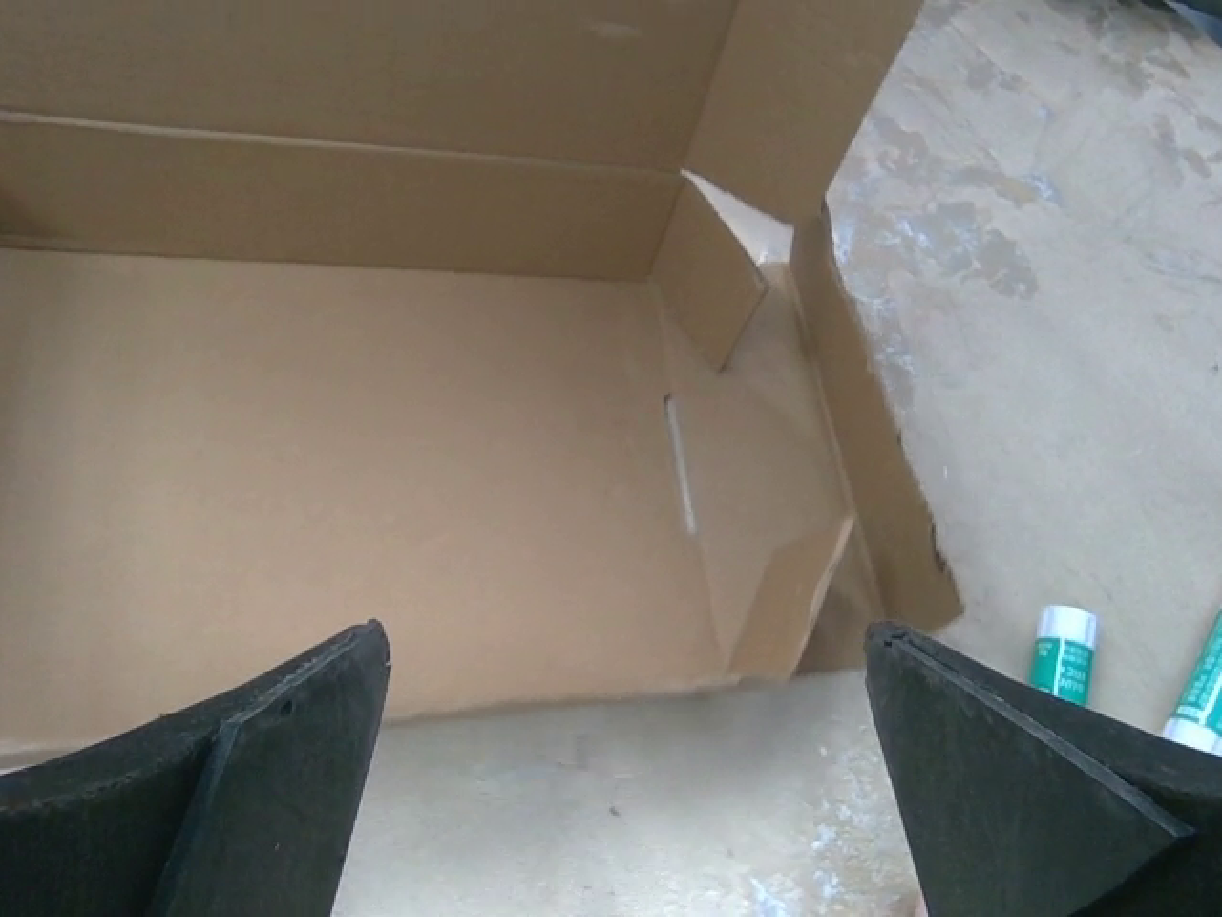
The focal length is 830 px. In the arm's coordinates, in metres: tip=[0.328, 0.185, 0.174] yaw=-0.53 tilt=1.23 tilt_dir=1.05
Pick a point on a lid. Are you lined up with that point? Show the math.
Lid: at (573, 81)
Where the gripper would land if lowered straight down: (638, 724)
Gap right in the image ~ -0.019 m
Gap up in the image ~ 0.185 m
Image right, in the arm's axes = (cos(yaw), sin(yaw)) = (cos(-0.53), sin(-0.53)) = (0.863, -0.506)
Image up, in the arm's axes = (-sin(yaw), cos(yaw)) = (0.506, 0.863)
Move = gap right * image right + gap up * image up = -0.019 * (0.863, -0.506) + 0.185 * (0.506, 0.863) = (0.077, 0.169) m
Goal = tip + move = (0.328, 0.185) + (0.077, 0.169) = (0.405, 0.354) m
Length of the move = sqrt(0.077**2 + 0.169**2) = 0.186 m
Lined up (within 0.02 m)? 0.186 >= 0.02, so no
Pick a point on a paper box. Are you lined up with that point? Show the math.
Paper box: at (310, 339)
Where the gripper would land if lowered straight down: (638, 724)
Gap right in the image ~ -0.126 m
Gap up in the image ~ 0.137 m
Image right, in the arm's axes = (cos(yaw), sin(yaw)) = (cos(-0.53), sin(-0.53)) = (0.863, -0.506)
Image up, in the arm's axes = (-sin(yaw), cos(yaw)) = (0.506, 0.863)
Move = gap right * image right + gap up * image up = -0.126 * (0.863, -0.506) + 0.137 * (0.506, 0.863) = (-0.039, 0.182) m
Goal = tip + move = (0.328, 0.185) + (-0.039, 0.182) = (0.289, 0.367) m
Length of the move = sqrt((-0.039)**2 + 0.182**2) = 0.186 m
Lined up (within 0.02 m)? 0.186 >= 0.02, so no
